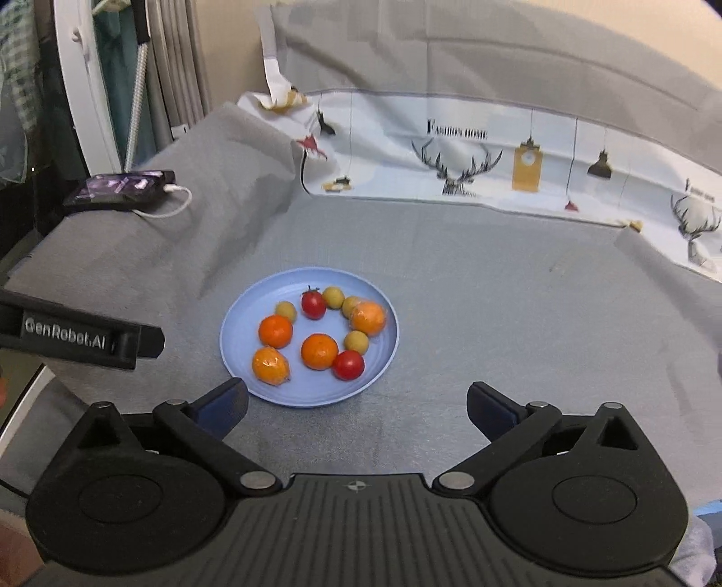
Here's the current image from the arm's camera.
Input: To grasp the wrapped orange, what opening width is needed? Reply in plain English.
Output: Around 3.9 centimeters, I'd say.
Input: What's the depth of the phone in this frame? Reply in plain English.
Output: Around 32.4 centimeters.
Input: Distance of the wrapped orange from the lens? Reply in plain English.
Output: Its depth is about 36.3 centimeters.
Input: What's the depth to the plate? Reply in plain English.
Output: The plate sits about 37.5 centimeters away.
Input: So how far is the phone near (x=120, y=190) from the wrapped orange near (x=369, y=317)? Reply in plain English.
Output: About 34.5 centimeters, straight-line.
